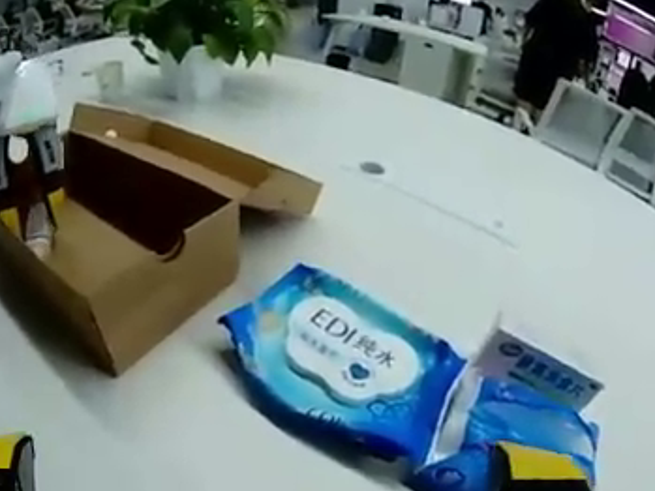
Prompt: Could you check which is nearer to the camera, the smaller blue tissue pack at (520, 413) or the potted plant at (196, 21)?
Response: smaller blue tissue pack

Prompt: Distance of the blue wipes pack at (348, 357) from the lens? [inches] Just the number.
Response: 11.2

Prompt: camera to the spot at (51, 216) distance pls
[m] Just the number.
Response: 0.347

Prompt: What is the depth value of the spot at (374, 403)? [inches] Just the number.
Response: 10.1

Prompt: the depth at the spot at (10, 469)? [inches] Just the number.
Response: 2.4

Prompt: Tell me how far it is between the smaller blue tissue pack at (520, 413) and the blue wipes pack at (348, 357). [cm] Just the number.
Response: 13.4

